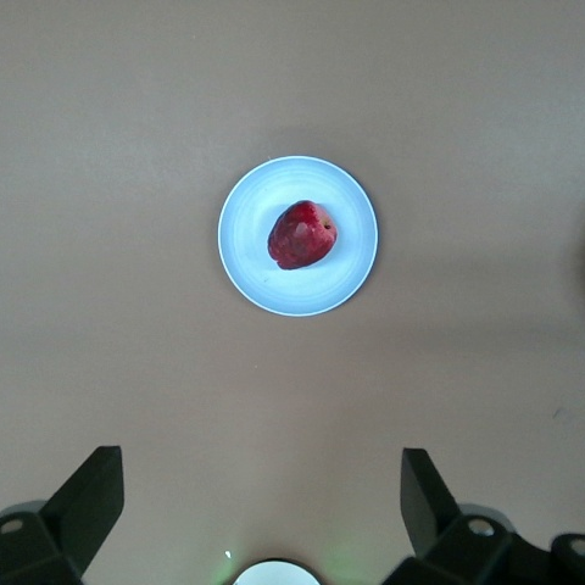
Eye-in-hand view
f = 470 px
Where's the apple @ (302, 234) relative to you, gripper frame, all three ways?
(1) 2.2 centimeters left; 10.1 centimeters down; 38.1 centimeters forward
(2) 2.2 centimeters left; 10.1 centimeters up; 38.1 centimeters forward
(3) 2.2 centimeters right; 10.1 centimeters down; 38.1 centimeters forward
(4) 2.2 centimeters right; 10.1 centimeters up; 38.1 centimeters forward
4
